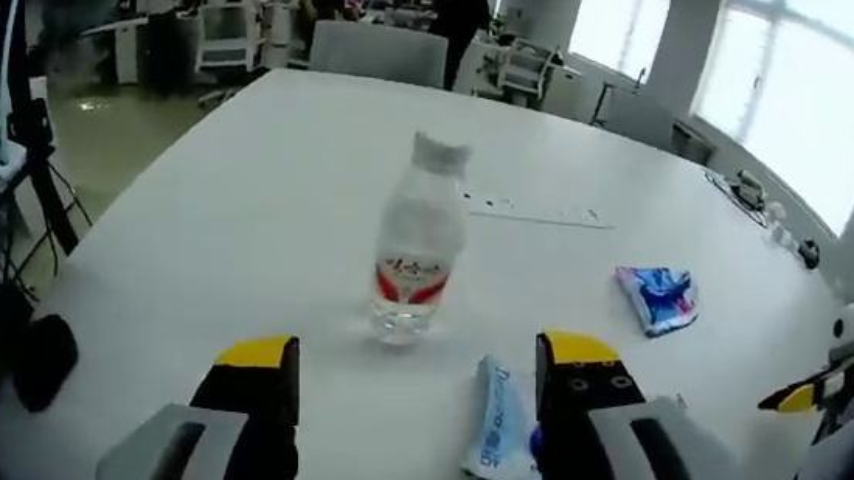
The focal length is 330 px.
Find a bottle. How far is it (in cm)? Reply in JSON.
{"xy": [420, 236], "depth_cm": 18.2}
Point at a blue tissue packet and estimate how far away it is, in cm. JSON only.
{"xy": [662, 294], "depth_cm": 31.4}
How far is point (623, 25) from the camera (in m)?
2.861
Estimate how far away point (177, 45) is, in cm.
229.5
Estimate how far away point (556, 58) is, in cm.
306.0
